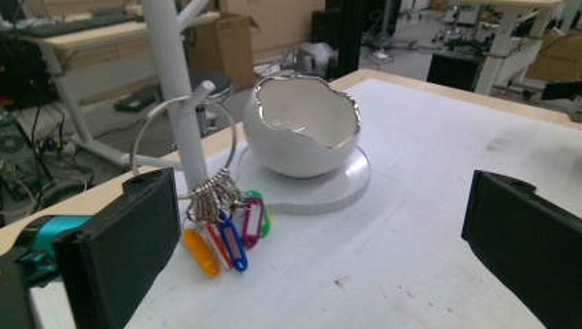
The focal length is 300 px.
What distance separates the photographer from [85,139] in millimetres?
1635

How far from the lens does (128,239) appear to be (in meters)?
0.063

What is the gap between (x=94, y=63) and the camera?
155.1 centimetres

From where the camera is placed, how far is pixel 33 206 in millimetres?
1277

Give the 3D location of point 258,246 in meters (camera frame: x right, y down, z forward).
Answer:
(-0.031, 0.078, 0.287)

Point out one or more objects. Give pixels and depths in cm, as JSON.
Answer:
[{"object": "tags", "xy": [234, 240], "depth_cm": 25.9}]

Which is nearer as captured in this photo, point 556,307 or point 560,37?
point 556,307

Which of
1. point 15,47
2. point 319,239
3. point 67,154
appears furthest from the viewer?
point 15,47

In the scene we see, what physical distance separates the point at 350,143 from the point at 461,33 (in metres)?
4.452

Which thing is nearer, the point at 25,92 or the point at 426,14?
the point at 25,92

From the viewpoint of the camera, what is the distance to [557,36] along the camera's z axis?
2309mm

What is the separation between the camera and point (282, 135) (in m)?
0.291

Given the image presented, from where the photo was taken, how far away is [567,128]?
48.8 centimetres

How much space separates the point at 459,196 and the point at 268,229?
0.226 metres

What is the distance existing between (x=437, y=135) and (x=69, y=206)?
521mm

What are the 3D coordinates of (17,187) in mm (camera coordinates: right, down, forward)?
(-1211, 99, 1306)

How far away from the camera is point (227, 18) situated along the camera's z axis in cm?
210.4

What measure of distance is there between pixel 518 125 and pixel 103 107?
8.258 feet
